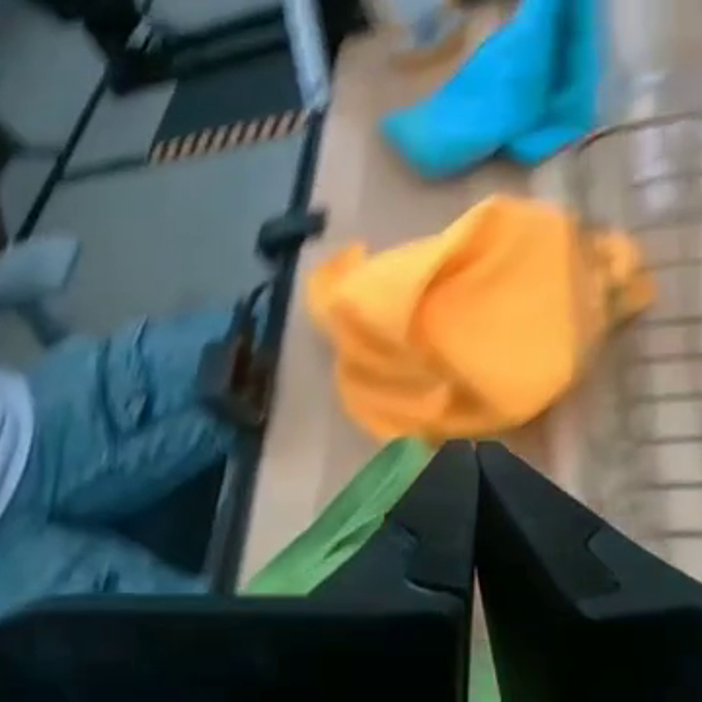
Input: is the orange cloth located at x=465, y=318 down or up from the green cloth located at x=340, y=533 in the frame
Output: Up.
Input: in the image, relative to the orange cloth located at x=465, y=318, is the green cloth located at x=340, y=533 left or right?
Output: Left.
